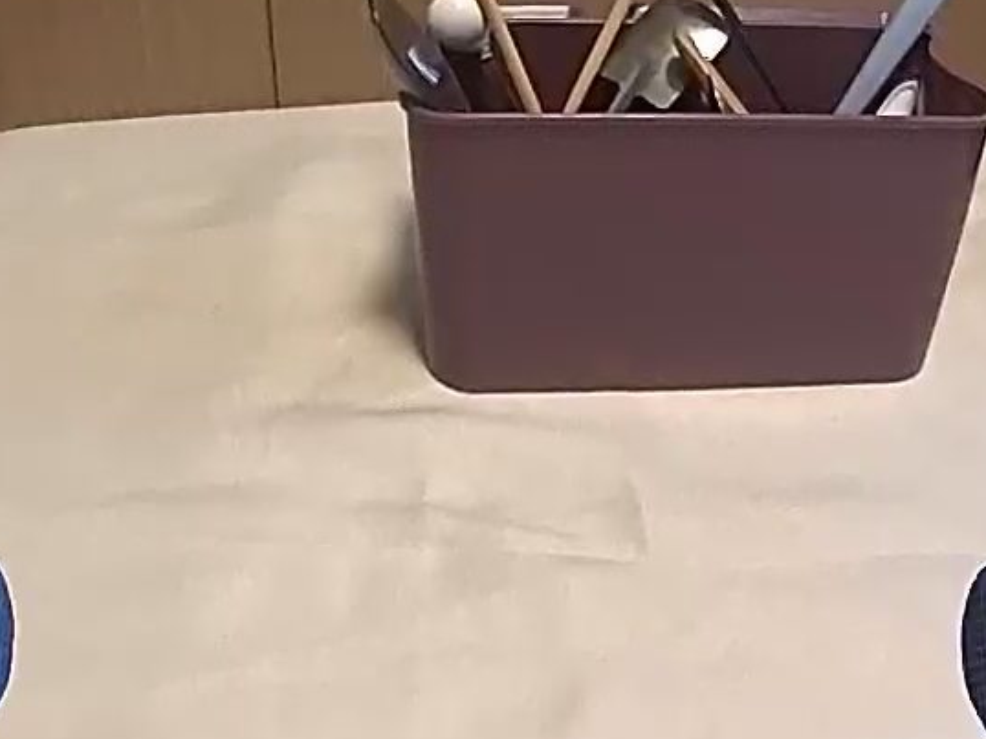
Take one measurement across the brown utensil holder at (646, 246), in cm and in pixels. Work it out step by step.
Real size ≈ 17.5 cm
Edge pixels: (417, 213), (971, 194)
Size in pixels = √((971 - 417)² + (213 - 194)²) = 554 px
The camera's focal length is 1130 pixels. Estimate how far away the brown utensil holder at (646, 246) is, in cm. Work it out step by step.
Distance = focal length × real size / size in pixels = 1130 × 17.5 / 554 = 35.7 cm
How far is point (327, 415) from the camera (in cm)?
36.5
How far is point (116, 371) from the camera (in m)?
0.38
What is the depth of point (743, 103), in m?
0.39
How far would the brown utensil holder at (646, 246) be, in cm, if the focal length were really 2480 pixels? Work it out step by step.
Distance = focal length × real size / size in pixels = 2480 × 17.5 / 554 = 78.3 cm
